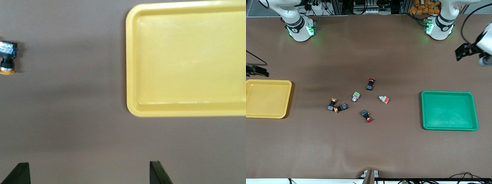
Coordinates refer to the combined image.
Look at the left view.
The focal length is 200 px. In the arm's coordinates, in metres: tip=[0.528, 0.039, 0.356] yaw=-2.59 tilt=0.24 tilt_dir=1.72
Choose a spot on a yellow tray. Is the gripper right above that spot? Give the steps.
Yellow tray: pixel (200, 59)
Going straight down, the gripper lands at: (110, 67)
Gap right in the picture ≈ 0.210 m
Gap up in the picture ≈ 0.023 m
Picture right, in the arm's axes = (cos(yaw), sin(yaw)) = (cos(-2.59), sin(-2.59)) = (-0.852, -0.524)
Picture up, in the arm's axes = (-sin(yaw), cos(yaw)) = (0.524, -0.852)
Move = gap right * picture right + gap up * picture up = 0.210 * (-0.852, -0.524) + 0.023 * (0.524, -0.852) = (-0.167, -0.130) m
Target = tip + move = (0.528, 0.039) + (-0.167, -0.130) = (0.361, -0.091) m
Length of the move = sqrt((-0.167)^2 + (-0.130)^2) = 0.212 m
Lined up (within 0.02 m)? 0.212 >= 0.02, so no
